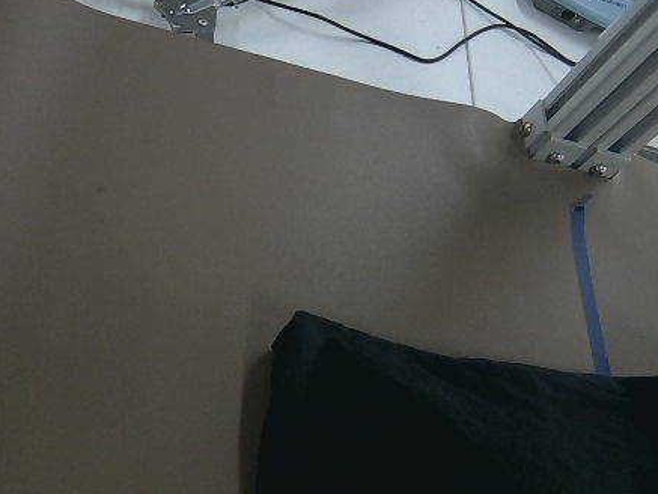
Now find how far point (79,487) is from point (405,289). (Unit: cm) Answer: Just about 18.3 cm.
Now find how far point (119,283) is from point (572,452). (Unit: cm) Answer: Just about 23.4 cm.
Now find how far point (604,341) is from point (461,201). (Unit: cm) Answer: Just about 11.2 cm.
How far away from the viewer does point (572,452) sit, in cm? Answer: The camera is 35.1 cm from point (572,452).
Would you say point (432,56) lies more than 50 cm from where the camera is? Answer yes or no. Answer: yes
Of point (119,283) and point (79,487), which is a longer way from the camera? Answer: Point (119,283) is the more distant one.
I want to know how far point (604,341) is from the camera. (Unit: cm) Answer: The camera is 40.3 cm from point (604,341).
Depth estimate for point (405,289), please. (Unit: cm) Answer: Somewhere near 37.1 cm.
